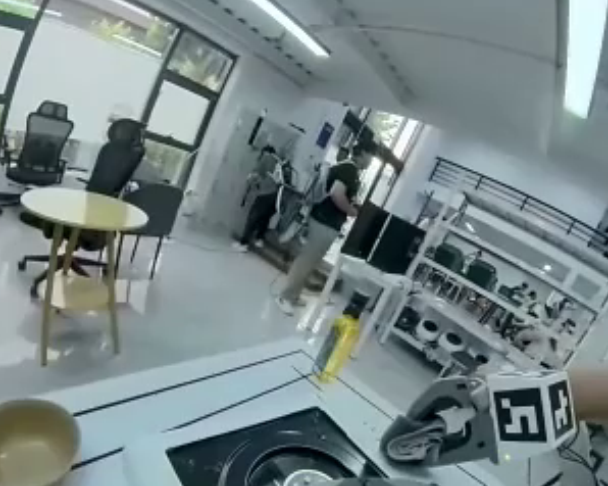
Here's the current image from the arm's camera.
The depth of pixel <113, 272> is 152 centimetres.
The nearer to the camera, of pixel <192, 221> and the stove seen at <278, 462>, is the stove seen at <278, 462>.
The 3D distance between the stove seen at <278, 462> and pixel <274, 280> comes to 367 centimetres.
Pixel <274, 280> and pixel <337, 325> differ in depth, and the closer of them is pixel <337, 325>.
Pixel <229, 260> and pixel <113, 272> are 243 centimetres apart.
